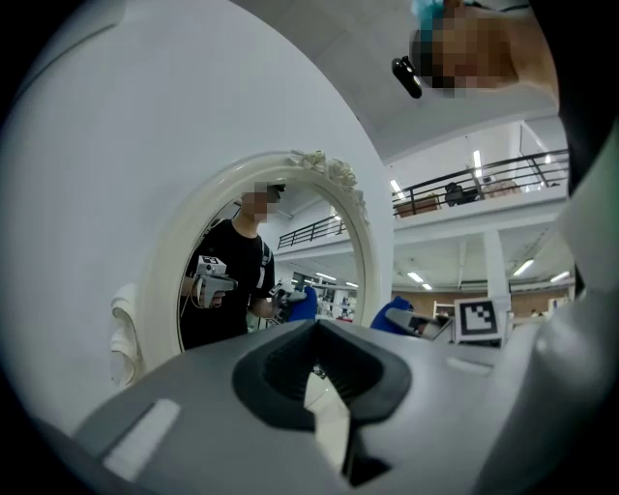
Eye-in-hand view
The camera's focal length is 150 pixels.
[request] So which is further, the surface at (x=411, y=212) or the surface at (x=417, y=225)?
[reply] The surface at (x=411, y=212).
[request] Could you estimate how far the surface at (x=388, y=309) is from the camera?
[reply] 0.25 m.
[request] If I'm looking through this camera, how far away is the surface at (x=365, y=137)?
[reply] 0.71 m.
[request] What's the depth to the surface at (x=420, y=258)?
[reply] 3.21 m.
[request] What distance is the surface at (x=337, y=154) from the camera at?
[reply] 0.46 m.
